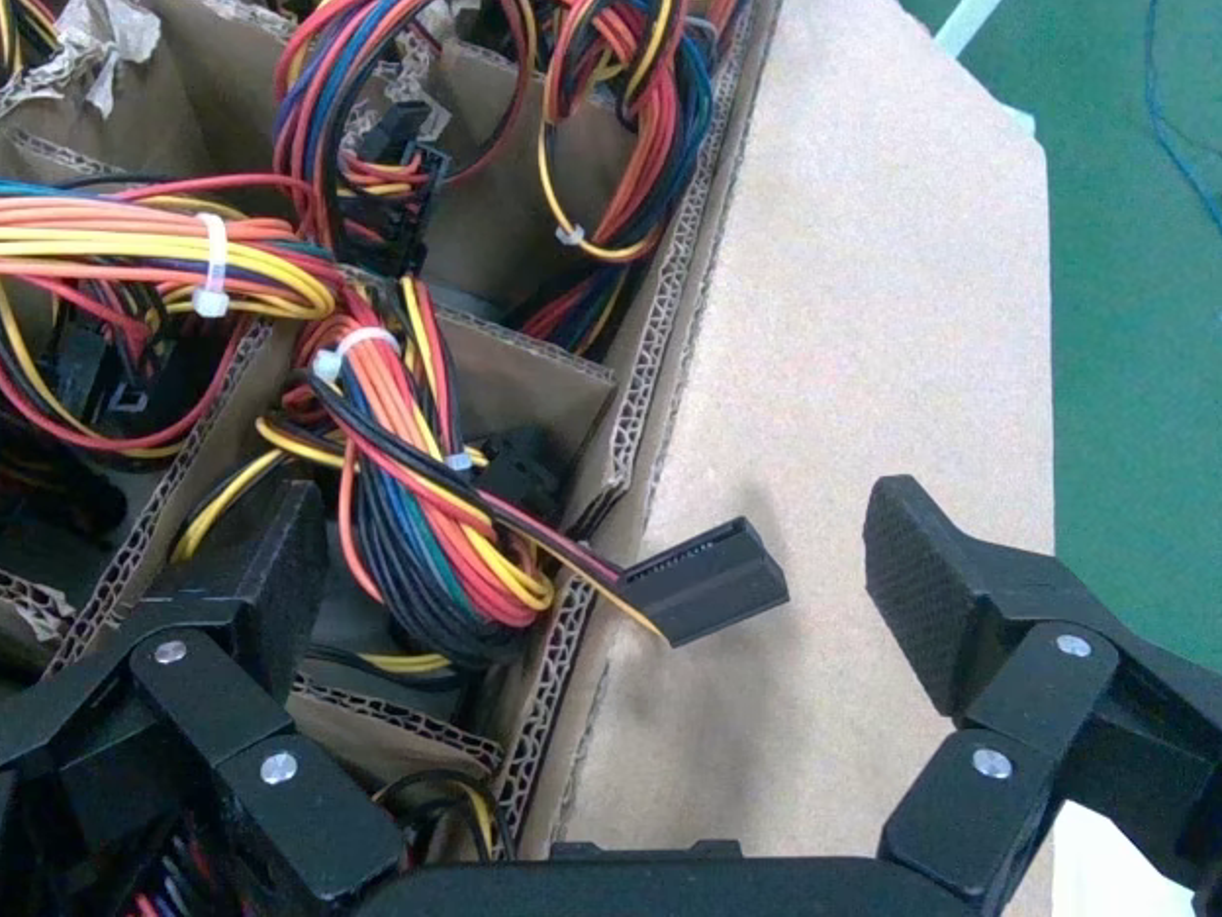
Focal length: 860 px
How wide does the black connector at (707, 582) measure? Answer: 0.023 m
